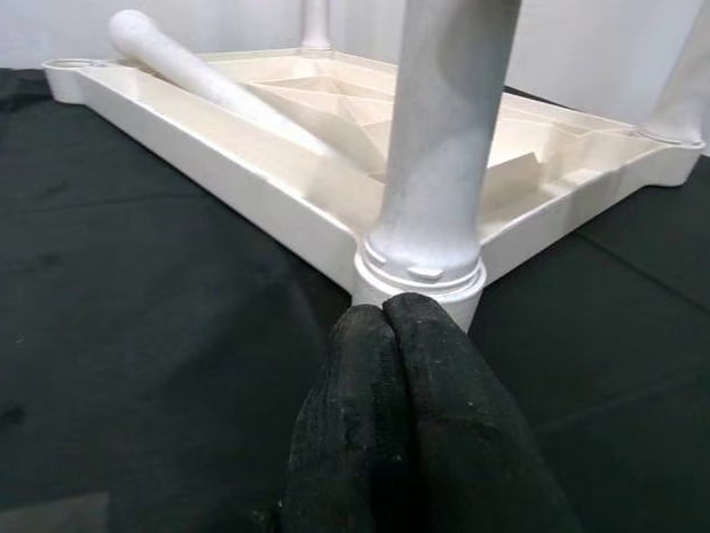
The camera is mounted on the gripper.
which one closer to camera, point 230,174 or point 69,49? point 230,174
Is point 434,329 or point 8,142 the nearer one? point 434,329
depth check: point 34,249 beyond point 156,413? yes
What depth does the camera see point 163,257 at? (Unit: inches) approx. 9.3 inches
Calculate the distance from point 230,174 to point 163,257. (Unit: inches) approx. 2.4 inches
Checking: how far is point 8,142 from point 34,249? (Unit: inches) approx. 6.8 inches
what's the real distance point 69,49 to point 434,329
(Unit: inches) approx. 25.9 inches
